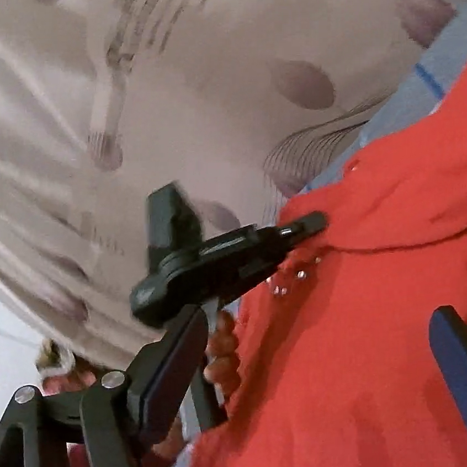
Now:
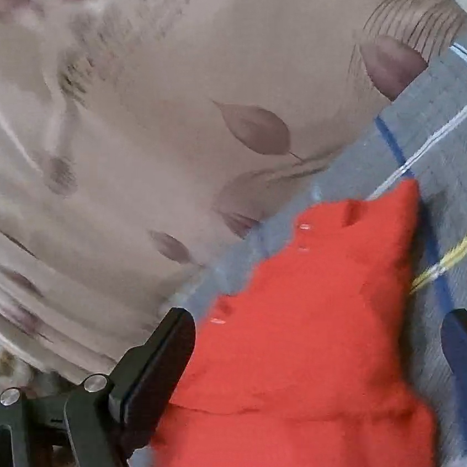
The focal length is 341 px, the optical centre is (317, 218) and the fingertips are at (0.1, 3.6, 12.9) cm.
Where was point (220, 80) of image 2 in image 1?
[263, 40]
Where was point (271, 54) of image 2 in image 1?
[310, 12]
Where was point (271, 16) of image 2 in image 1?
out of view
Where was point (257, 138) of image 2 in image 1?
[303, 93]
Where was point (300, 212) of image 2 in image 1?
[347, 159]
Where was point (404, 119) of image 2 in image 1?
[440, 60]
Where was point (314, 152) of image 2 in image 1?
[359, 103]
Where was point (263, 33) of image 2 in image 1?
out of view
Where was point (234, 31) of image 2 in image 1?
out of view
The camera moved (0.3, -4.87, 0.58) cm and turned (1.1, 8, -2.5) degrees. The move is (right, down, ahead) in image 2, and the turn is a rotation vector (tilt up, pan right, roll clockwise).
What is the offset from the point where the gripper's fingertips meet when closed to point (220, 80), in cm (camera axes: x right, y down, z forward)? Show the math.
In image 1: (263, 40)
Lens distortion: too large to triangulate
Depth ≈ 30.4 cm
Right of the camera ≈ -9.4 cm
Down from the camera ≈ -13.4 cm
From the fingertips = (right, down, depth) − fingertips = (-9.4, -13.4, 30.4) − (0.1, 3.6, 12.9) = (-9.5, -17.0, 17.5) cm
If I closed now, would that point be between the fingertips? no
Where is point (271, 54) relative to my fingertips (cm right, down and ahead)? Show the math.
In image 1: (310, 12)
Lens distortion: too large to triangulate
Depth ≈ 29.2 cm
Right of the camera ≈ -4.3 cm
Down from the camera ≈ -15.3 cm
From the fingertips = (right, down, depth) − fingertips = (-4.3, -15.3, 29.2) − (0.1, 3.6, 12.9) = (-4.4, -18.9, 16.3) cm
If I closed now, would that point be between the fingertips? no
